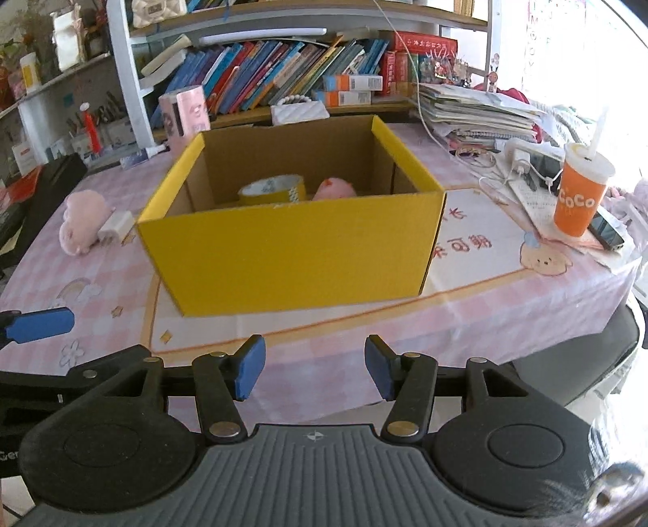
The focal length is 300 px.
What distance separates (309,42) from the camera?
60.4cm

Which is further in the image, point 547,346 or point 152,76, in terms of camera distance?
point 152,76

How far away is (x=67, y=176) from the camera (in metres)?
0.561

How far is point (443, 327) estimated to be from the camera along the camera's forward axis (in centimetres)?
26.4

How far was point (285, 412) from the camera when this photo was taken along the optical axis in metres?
0.310

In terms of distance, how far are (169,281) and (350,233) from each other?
16.0 centimetres

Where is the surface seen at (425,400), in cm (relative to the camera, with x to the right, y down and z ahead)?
(2.8, 3.2, 6.7)

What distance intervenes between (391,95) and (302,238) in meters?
0.699

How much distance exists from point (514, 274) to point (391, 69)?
2.158 ft

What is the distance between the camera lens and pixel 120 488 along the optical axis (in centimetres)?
3.4

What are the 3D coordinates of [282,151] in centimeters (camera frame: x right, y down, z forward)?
(-3.9, -15.7, 38.1)

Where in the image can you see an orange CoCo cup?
(581, 195)

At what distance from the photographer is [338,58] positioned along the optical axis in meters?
0.638

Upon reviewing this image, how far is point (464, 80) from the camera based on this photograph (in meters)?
0.666

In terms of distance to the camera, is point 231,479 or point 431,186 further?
point 431,186

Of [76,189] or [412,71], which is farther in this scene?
[412,71]

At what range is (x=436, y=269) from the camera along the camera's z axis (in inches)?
12.40

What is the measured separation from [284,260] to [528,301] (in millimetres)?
269
